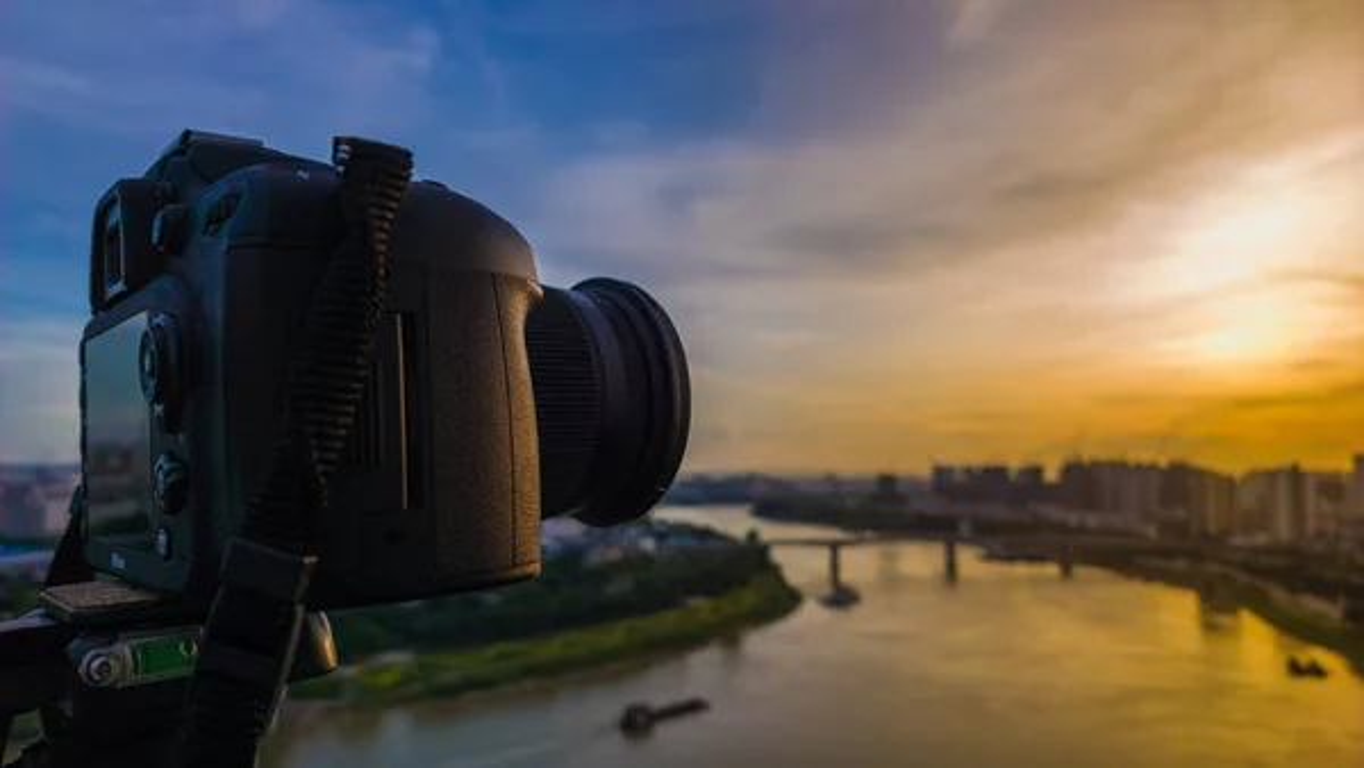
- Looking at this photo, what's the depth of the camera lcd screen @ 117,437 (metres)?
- Approx. 0.412 metres.
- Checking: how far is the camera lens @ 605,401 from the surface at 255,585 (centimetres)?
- Approx. 9.8 centimetres.
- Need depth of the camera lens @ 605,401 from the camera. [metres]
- Approx. 0.422 metres.
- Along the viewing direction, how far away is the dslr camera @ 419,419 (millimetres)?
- Approx. 400 millimetres.
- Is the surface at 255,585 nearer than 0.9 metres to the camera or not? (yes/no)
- Yes.
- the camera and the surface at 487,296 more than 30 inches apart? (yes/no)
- No.
